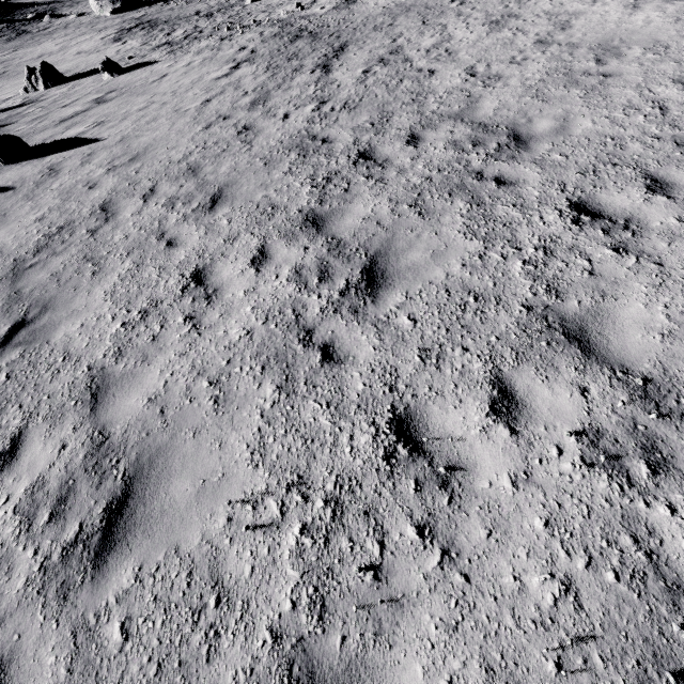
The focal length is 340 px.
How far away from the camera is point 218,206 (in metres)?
6.73

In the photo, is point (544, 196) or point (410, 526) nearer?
point (410, 526)

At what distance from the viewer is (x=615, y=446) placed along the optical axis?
3082 millimetres

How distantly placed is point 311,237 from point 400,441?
11.9 ft

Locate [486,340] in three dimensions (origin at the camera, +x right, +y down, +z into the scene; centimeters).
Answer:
(166, -2, 392)

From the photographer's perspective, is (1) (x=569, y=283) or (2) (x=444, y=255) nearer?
(1) (x=569, y=283)

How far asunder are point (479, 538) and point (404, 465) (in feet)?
2.75

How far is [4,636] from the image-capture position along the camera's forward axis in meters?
3.07

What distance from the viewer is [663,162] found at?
502 cm

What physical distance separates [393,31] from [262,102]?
636cm

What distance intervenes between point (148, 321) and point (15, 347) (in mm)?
2207

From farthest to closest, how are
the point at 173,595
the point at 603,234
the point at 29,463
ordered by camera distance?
the point at 603,234 > the point at 29,463 > the point at 173,595

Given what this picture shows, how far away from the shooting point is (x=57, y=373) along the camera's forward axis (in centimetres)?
484

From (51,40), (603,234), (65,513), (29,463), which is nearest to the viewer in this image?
(65,513)

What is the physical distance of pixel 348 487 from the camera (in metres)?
3.30

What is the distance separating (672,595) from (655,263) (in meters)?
3.45

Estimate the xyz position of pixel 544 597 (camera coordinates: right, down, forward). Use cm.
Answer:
(154, 195, 260)

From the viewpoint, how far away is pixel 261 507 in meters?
3.35

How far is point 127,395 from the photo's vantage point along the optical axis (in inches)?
172

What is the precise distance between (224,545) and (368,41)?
15741 mm

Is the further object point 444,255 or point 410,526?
point 444,255

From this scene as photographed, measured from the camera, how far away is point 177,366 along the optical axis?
4508 millimetres

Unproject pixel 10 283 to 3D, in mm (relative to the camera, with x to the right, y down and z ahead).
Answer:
(-6167, -1082, 6355)
